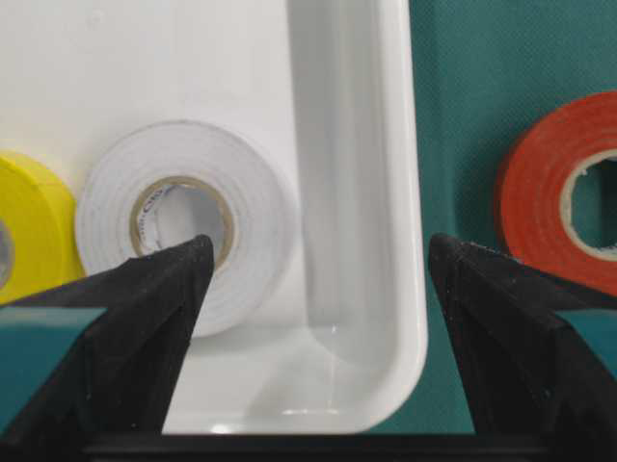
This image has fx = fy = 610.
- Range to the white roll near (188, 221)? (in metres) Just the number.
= 0.231
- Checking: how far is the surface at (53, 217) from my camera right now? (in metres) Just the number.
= 0.215
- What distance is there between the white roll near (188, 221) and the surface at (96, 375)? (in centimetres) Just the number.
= 13.5
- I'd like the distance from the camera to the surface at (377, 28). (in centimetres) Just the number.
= 18.3
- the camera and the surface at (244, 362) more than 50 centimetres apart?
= No.
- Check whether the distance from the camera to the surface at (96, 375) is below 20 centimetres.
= Yes.
